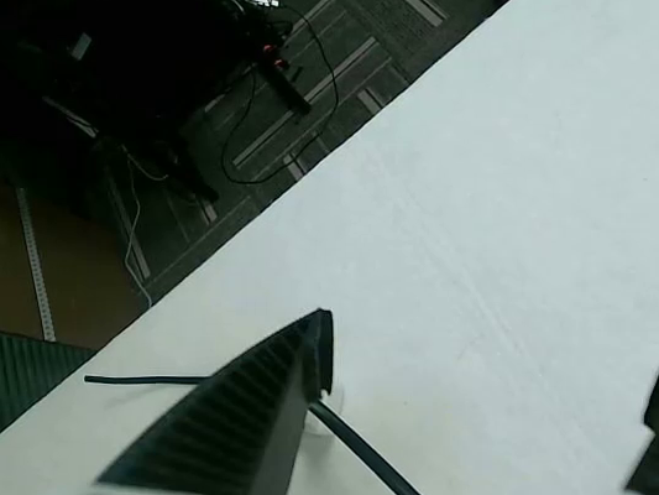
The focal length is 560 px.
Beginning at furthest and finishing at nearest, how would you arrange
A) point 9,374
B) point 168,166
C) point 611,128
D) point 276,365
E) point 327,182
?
point 168,166 → point 9,374 → point 327,182 → point 611,128 → point 276,365

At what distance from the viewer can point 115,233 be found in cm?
169.4

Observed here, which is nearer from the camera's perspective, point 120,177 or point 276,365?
point 276,365

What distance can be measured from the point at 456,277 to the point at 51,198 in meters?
1.51

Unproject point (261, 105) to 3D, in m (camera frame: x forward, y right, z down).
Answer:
(1.577, -0.188, -0.394)

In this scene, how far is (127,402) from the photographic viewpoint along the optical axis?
0.40m

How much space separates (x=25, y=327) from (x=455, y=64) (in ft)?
3.67

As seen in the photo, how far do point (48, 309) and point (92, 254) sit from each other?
0.29 m

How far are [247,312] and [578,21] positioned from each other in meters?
0.27

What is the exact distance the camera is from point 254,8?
1.55 meters

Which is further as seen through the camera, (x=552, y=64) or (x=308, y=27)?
(x=308, y=27)

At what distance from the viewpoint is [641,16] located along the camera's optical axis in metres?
0.30

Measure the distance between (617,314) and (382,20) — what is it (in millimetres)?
1337

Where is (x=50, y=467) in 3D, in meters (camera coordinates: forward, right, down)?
(0.415, -0.201, 0.159)

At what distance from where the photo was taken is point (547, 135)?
308 mm

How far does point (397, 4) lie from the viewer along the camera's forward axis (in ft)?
4.72

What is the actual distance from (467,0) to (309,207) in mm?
1156

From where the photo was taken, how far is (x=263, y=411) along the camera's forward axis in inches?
3.88

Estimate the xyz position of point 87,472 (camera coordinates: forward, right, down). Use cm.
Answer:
(39.5, -16.7, 15.5)

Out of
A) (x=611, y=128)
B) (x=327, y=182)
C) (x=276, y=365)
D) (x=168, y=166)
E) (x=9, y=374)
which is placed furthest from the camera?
(x=168, y=166)

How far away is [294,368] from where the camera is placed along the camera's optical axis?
112 millimetres

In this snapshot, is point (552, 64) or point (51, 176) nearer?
point (552, 64)

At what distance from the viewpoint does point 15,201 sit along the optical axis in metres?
1.44
